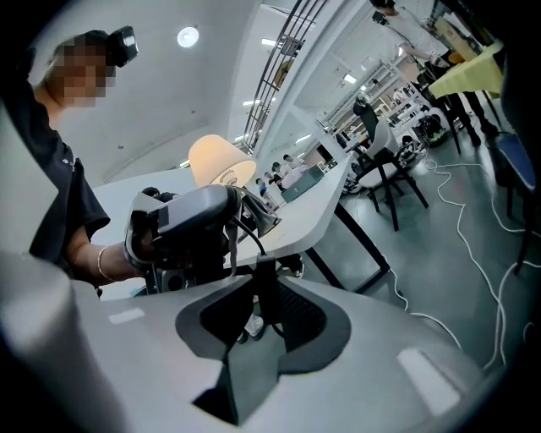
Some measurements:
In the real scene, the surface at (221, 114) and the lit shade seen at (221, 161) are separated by 5.79 metres, point to point.
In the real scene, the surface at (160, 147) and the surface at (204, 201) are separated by 6.48 metres, point to point.
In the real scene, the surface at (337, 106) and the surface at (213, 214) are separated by 3.46 metres, point to point.
